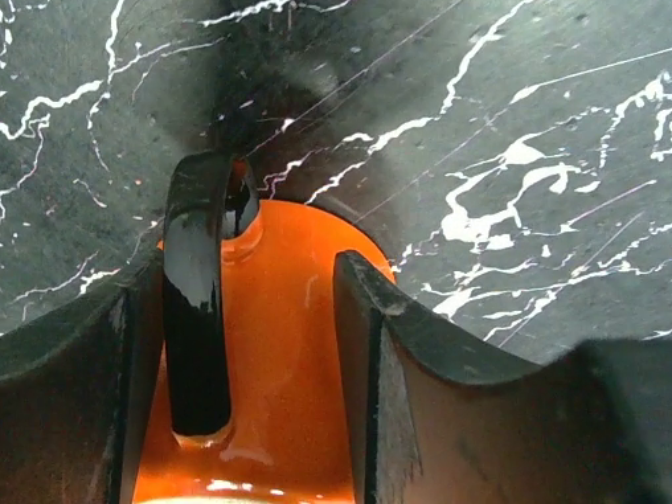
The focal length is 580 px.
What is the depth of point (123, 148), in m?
0.170
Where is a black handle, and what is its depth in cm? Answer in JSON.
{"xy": [213, 192], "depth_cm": 12.6}
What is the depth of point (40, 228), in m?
0.194
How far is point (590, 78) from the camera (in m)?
0.145
